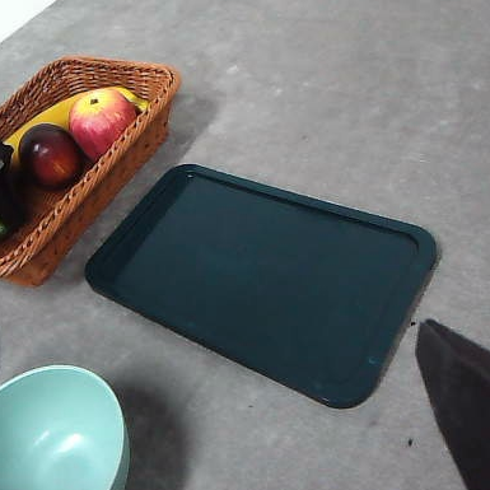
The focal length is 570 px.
Does the dark tray near column 265, row 273 sit on the left-hand side of the gripper in this picture?
no
What advance is still needed to bring the fingertips level with the dark tray near column 265, row 273? I need it in m.
about 0.314 m
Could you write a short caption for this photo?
A tabletop scene with a fruit basket, a tray and a bowl.
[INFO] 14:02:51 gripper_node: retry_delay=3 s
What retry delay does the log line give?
3 s
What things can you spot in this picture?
I can see a wicker basket of fruit, a dark tray, a light green bowl and part of a dark gripper on a gray surface.
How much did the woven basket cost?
I can't tell what the basket cost from a photo.
